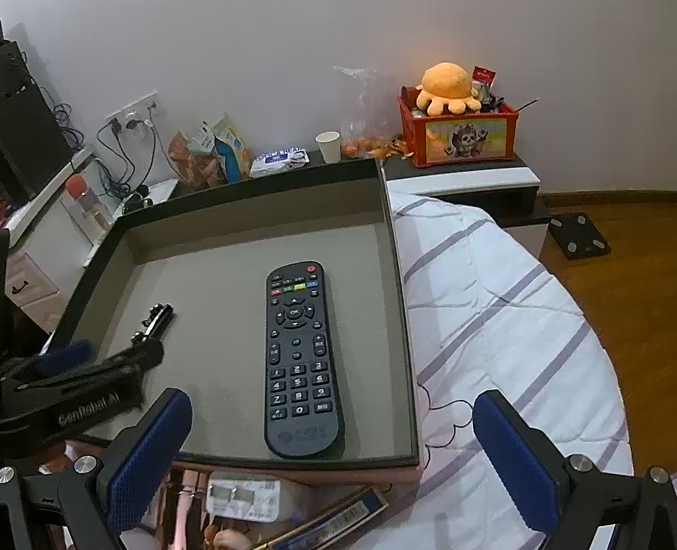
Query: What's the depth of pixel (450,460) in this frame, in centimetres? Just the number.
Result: 15.8
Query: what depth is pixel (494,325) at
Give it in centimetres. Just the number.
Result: 20.9
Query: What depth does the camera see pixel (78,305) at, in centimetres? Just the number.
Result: 24.2
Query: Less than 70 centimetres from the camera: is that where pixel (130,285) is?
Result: yes
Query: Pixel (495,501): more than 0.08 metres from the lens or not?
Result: yes
